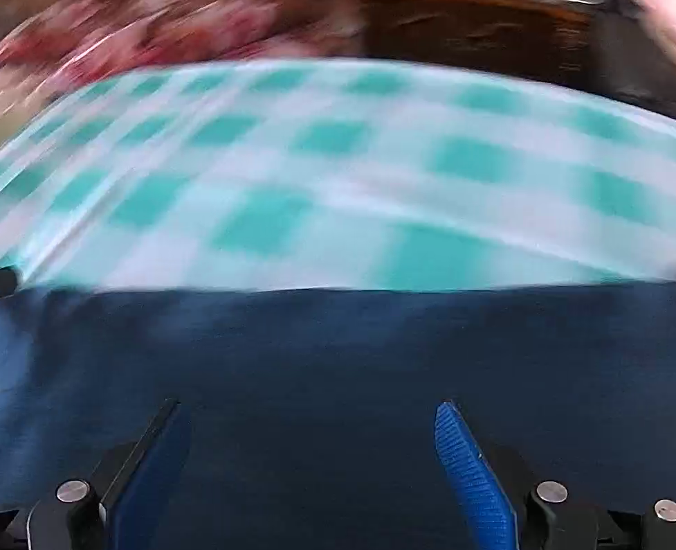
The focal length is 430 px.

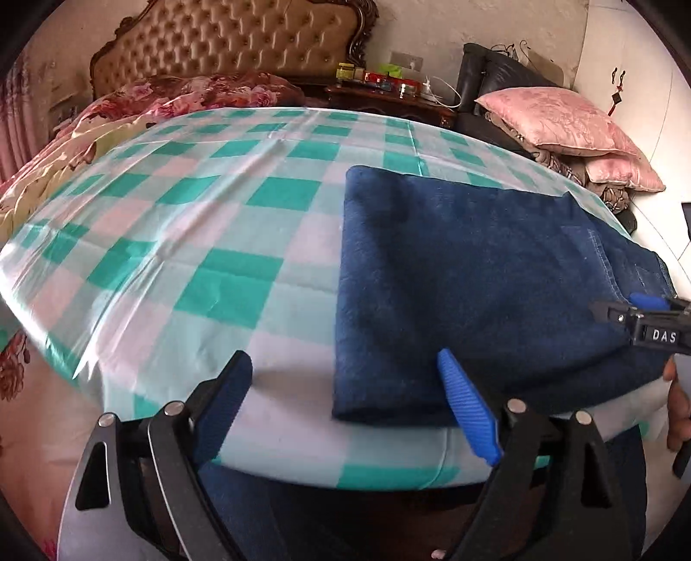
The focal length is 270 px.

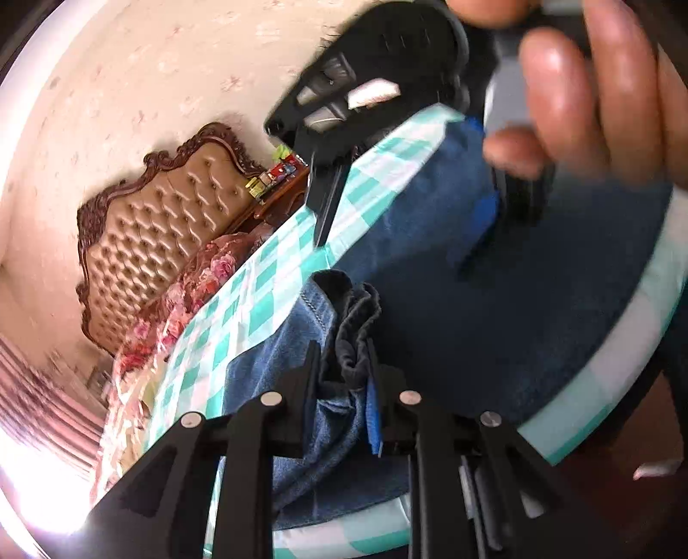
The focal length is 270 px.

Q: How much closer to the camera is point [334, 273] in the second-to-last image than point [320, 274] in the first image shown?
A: 3.0 inches
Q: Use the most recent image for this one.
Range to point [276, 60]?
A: 42.9 inches
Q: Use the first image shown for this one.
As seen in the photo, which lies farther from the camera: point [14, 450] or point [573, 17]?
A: Point [573, 17]
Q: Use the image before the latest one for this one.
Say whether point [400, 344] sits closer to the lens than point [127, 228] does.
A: Yes
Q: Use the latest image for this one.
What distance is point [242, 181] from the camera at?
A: 52.9 inches
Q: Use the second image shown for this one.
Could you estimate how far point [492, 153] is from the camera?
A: 16.6 inches
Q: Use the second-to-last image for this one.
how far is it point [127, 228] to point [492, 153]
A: 22.8 inches
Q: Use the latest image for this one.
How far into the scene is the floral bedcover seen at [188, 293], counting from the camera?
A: 38.4 inches
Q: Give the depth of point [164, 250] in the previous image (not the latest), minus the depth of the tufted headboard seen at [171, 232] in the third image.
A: -47.7 inches
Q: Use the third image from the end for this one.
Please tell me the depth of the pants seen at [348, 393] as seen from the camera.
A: 6.9 inches
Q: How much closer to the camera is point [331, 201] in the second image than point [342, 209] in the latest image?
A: 7.9 inches
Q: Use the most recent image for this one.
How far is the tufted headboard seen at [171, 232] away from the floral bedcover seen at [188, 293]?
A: 26.5 inches
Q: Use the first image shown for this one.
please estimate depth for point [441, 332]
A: 7.4 inches
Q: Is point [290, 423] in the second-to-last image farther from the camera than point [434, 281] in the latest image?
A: No
